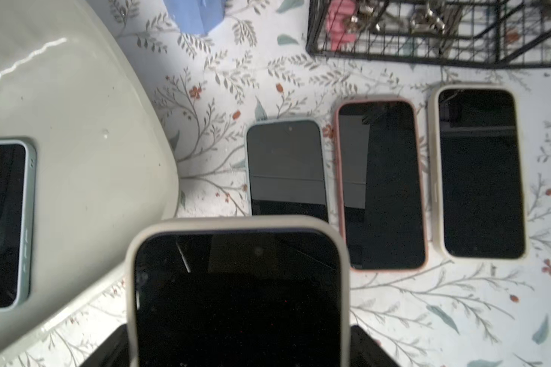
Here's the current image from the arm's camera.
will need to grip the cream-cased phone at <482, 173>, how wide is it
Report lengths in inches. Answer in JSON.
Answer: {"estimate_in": 3.3}
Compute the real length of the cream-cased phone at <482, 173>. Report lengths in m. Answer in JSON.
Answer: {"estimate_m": 0.155}
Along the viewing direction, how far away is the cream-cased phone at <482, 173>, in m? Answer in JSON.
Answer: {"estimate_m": 0.237}
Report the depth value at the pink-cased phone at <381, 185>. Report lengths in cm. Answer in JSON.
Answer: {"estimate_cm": 23.9}
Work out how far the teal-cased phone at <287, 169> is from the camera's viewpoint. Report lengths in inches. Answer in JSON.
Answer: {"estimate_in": 9.6}
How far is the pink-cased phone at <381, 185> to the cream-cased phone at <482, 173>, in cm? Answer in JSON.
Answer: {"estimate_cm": 9.5}
